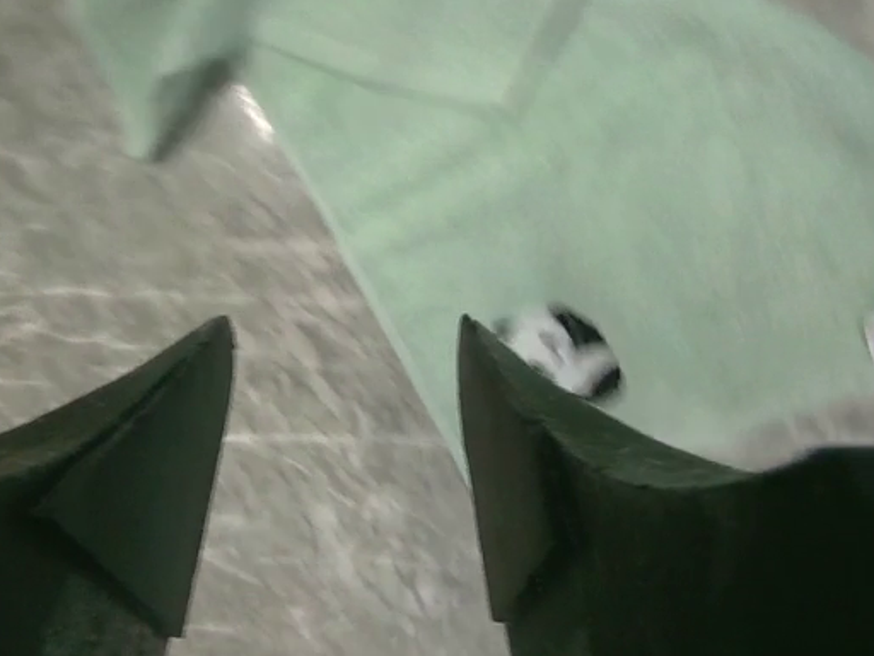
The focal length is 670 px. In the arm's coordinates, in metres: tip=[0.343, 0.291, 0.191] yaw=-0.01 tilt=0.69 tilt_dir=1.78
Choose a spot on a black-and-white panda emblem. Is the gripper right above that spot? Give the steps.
Black-and-white panda emblem: at (560, 342)
Going straight down, the gripper lands at: (427, 216)
Error right in the image ≈ 0.065 m
Error up in the image ≈ -0.058 m
Image right, in the arm's axes = (cos(yaw), sin(yaw)) = (cos(-0.01), sin(-0.01)) = (1.000, -0.010)
Image up, in the arm's axes = (-sin(yaw), cos(yaw)) = (0.010, 1.000)
Move = error right * image right + error up * image up = 0.065 * (1.000, -0.010) + (-0.058) * (0.010, 1.000) = (0.064, -0.059) m
Goal = tip + move = (0.343, 0.291) + (0.064, -0.059) = (0.407, 0.232) m
Length of the move = sqrt(0.064^2 + (-0.059)^2) = 0.087 m
Lined up (within 0.02 m)? 0.087 >= 0.02, so no
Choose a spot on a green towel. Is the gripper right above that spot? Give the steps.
Green towel: at (526, 93)
Going straight down, the gripper lands at: (427, 216)
Error right in the image ≈ 0.043 m
Error up in the image ≈ 0.057 m
Image right, in the arm's axes = (cos(yaw), sin(yaw)) = (cos(-0.01), sin(-0.01)) = (1.000, -0.010)
Image up, in the arm's axes = (-sin(yaw), cos(yaw)) = (0.010, 1.000)
Move = error right * image right + error up * image up = 0.043 * (1.000, -0.010) + 0.057 * (0.010, 1.000) = (0.044, 0.057) m
Goal = tip + move = (0.343, 0.291) + (0.044, 0.057) = (0.387, 0.348) m
Length of the move = sqrt(0.044^2 + 0.057^2) = 0.072 m
Lined up (within 0.02 m)? 0.072 >= 0.02, so no
